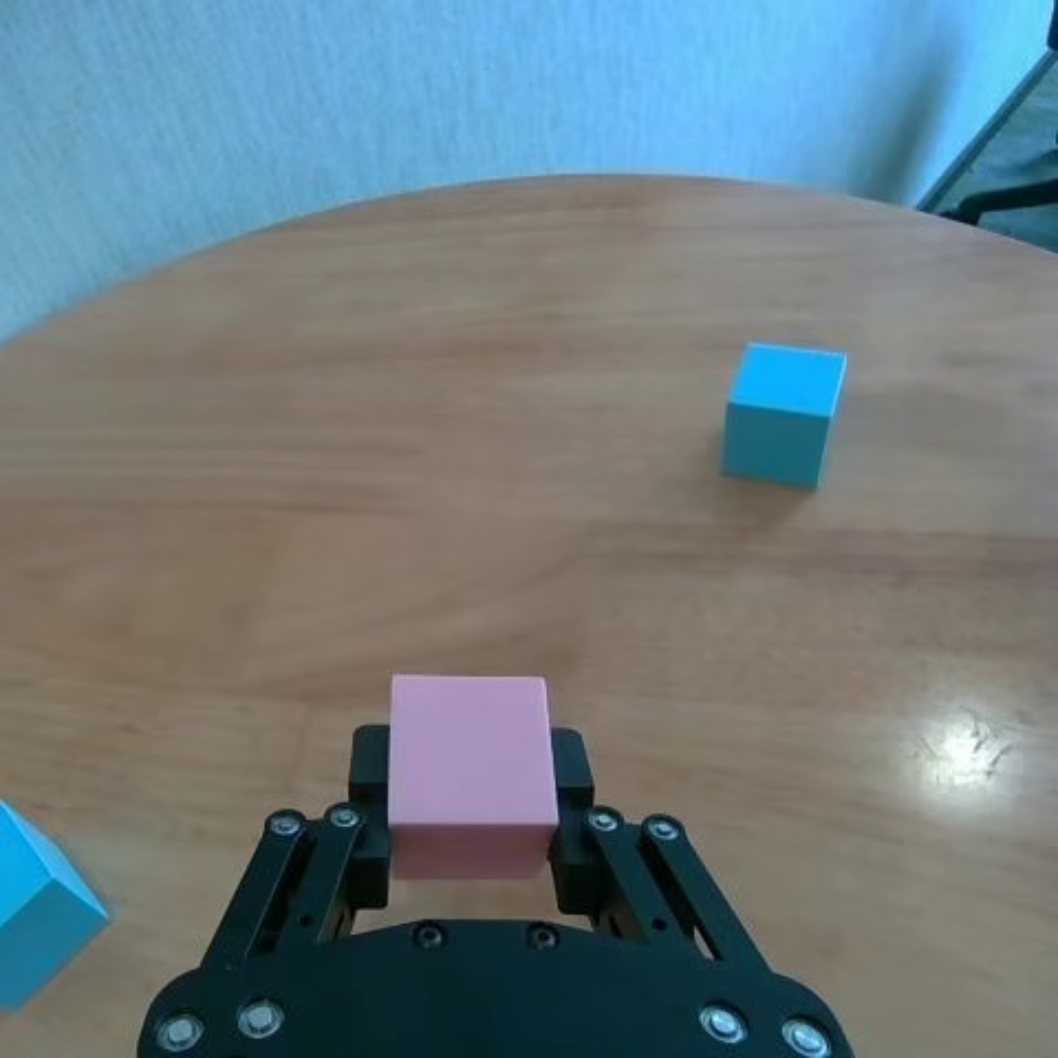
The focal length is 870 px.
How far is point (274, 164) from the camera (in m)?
0.510
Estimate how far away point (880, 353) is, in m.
0.305
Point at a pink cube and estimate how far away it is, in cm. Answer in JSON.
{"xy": [474, 814], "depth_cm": 14.5}
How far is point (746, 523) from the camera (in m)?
0.266
